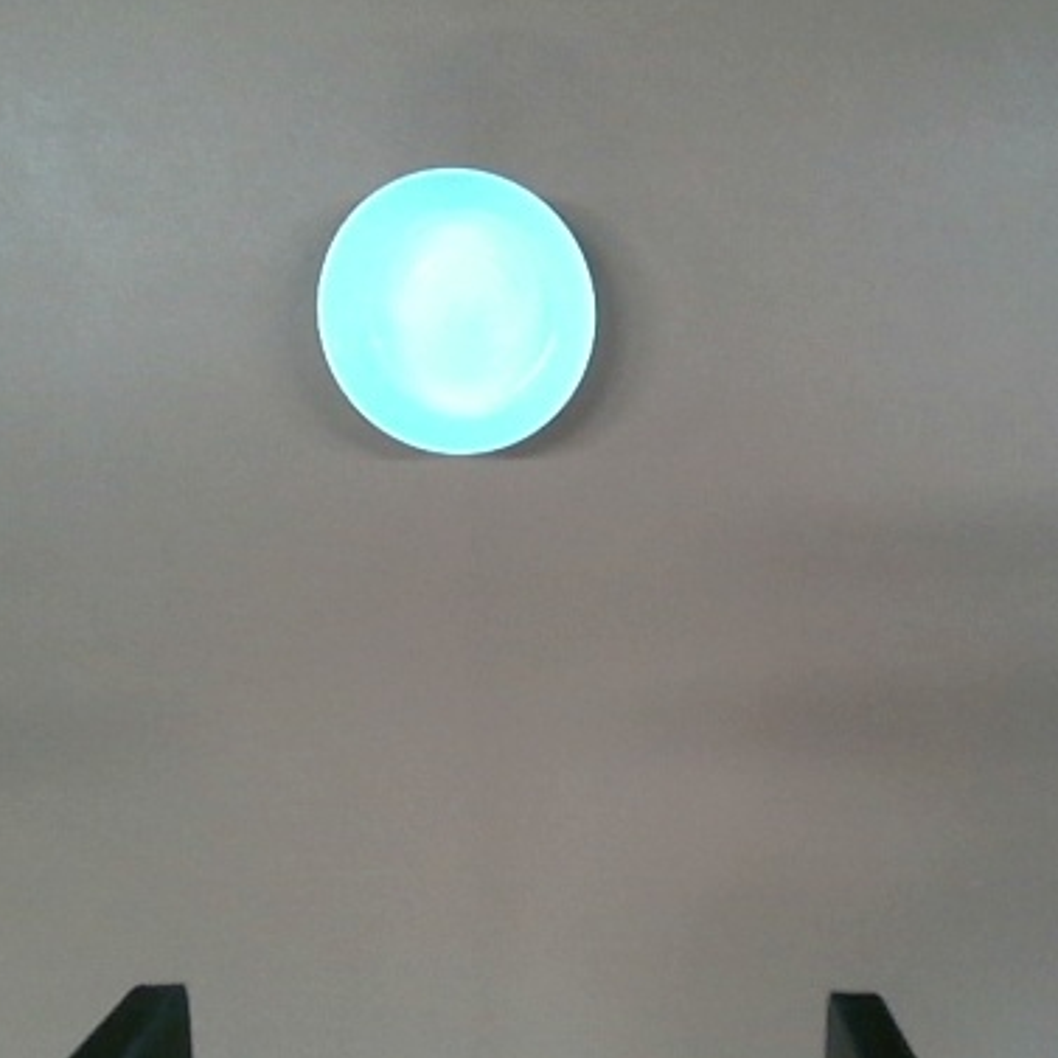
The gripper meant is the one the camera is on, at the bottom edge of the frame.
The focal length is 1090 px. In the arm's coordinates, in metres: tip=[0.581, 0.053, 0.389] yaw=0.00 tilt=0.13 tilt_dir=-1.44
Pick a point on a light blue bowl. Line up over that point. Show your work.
Light blue bowl: at (456, 296)
Where the gripper would land: (546, 549)
Gap right in the image ≈ -0.039 m
Gap up in the image ≈ 0.122 m
Image right, in the arm's axes = (cos(yaw), sin(yaw)) = (cos(0.00), sin(0.00)) = (1.000, 0.000)
Image up, in the arm's axes = (-sin(yaw), cos(yaw)) = (0.000, 1.000)
Move = gap right × image right + gap up × image up = -0.039 × (1.000, 0.000) + 0.122 × (0.000, 1.000) = (-0.039, 0.122) m
Target = tip + move = (0.581, 0.053) + (-0.039, 0.122) = (0.542, 0.175) m
Length of the move = √((-0.039)² + 0.122²) = 0.128 m
Lined up before the move (within 0.02 m)? 0.128 ≥ 0.02, so no
